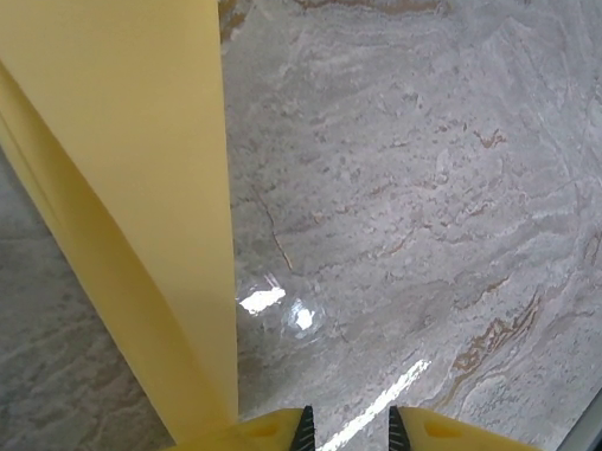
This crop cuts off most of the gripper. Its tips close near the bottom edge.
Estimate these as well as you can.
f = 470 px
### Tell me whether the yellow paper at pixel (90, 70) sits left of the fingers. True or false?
true

